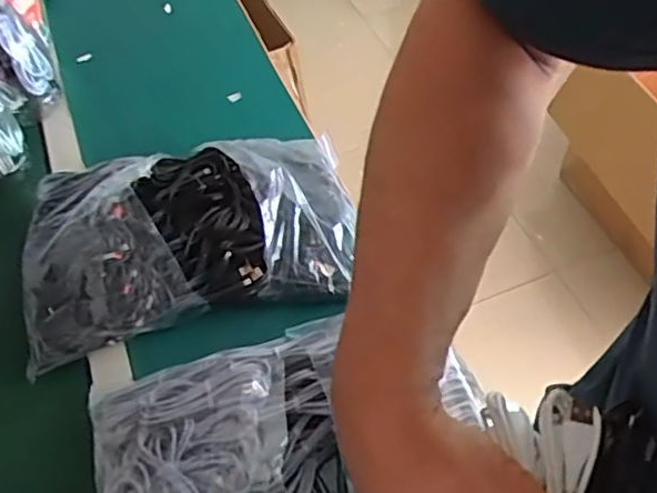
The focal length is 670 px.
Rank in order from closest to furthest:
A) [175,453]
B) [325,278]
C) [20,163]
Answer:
[175,453] < [325,278] < [20,163]

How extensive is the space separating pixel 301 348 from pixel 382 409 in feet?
1.175

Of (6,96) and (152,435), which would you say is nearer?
(152,435)

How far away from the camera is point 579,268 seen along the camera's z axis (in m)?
1.494

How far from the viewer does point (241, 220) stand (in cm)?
75.3

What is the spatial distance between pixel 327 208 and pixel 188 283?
0.172m

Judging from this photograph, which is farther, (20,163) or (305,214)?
(20,163)

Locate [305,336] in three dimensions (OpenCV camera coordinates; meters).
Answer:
(-0.022, 0.088, 0.653)

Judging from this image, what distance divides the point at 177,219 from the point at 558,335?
1.005m

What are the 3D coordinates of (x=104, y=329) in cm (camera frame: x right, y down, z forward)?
(-22.4, 8.3, 68.9)

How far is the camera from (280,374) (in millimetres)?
633

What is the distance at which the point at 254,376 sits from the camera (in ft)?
2.033

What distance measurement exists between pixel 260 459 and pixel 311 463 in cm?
6.6

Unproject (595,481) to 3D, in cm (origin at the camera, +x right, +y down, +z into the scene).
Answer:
(13.0, 11.4, 31.9)

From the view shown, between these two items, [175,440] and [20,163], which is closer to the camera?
[175,440]

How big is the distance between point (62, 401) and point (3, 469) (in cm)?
7.8

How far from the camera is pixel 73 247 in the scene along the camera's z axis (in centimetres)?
70.3

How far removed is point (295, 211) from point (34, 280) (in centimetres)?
27.4

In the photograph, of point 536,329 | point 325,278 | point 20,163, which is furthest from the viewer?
point 536,329

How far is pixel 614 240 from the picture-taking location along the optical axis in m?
1.566

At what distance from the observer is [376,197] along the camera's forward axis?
0.334m

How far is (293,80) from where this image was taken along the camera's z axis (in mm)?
1467

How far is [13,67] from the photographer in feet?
2.881
